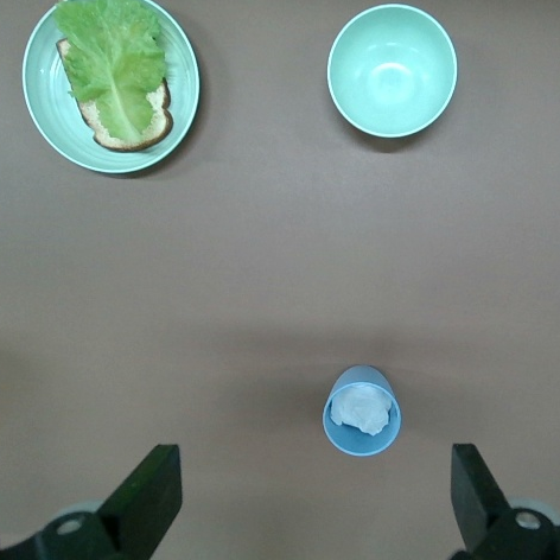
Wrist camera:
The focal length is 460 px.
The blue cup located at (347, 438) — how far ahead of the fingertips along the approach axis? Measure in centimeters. 32.7 cm
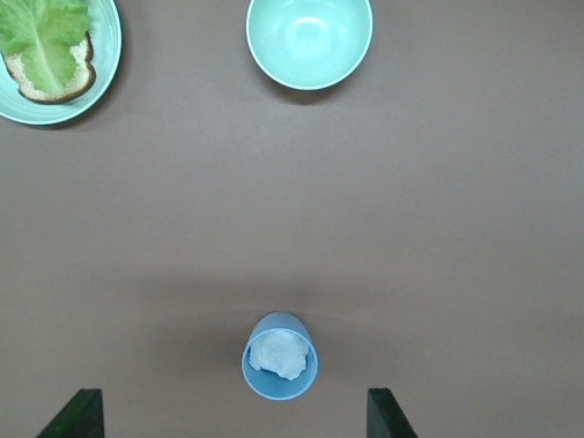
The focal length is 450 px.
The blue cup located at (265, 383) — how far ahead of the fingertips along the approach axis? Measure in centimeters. 32.7 cm
